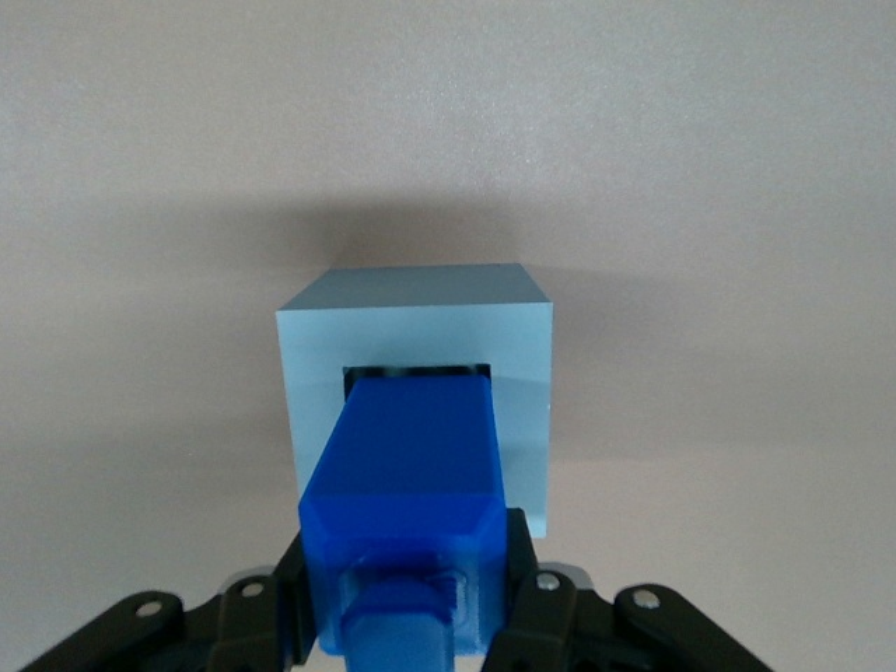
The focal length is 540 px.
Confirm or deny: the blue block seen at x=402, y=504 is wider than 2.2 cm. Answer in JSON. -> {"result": true}
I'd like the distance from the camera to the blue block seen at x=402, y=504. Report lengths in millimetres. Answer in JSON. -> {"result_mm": 120}
